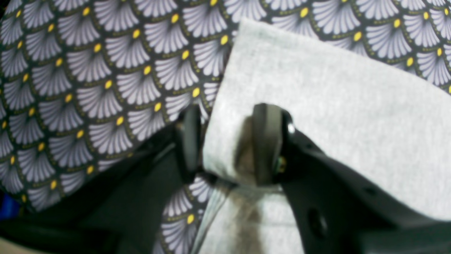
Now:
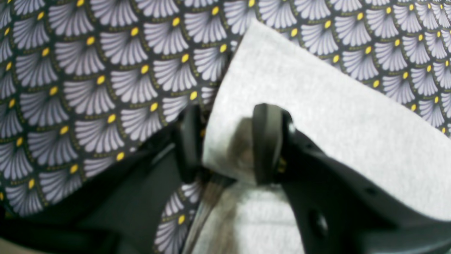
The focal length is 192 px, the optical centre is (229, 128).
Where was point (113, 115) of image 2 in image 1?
[121, 118]
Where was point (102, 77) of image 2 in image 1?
[109, 82]
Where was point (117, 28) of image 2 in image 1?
[120, 32]
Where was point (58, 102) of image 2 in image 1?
[73, 108]
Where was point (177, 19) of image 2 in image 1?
[175, 16]
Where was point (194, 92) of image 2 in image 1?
[196, 89]
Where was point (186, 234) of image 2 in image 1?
[195, 234]
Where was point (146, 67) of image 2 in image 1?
[148, 67]
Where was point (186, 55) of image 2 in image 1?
[187, 51]
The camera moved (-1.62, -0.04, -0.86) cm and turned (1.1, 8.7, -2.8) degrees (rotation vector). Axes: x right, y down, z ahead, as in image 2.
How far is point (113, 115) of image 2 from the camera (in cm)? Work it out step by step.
Match in image 1: (121, 118)
Lens distortion: small
Without the rotation = (121, 118) rotated by (-1.1, -8.7, 2.8) degrees = (79, 114)
Parallax in x = 79 - 113 = -34 px
Pixels from centre = 79 - 229 = -150 px
Depth = (focal length * move right - pixels from centre * move ahead) / parallax = (192 * (-1.62) - (-150) * (-0.86)) / (-34) = (-311.04 - 129) / (-34) = -440.04 / (-34) = 12.9 cm
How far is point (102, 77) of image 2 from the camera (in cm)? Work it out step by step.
Match in image 1: (109, 82)
Lens distortion: small
Without the rotation = (109, 82) rotated by (-1.1, -8.7, 2.8) degrees = (67, 74)
Parallax in x = 67 - 102 = -35 px
Pixels from centre = 67 - 229 = -162 px
Depth = (focal length * move right - pixels from centre * move ahead) / parallax = (192 * (-1.62) - (-162) * (-0.86)) / (-35) = (-311.04 - 139.32) / (-35) = -450.36 / (-35) = 12.9 cm
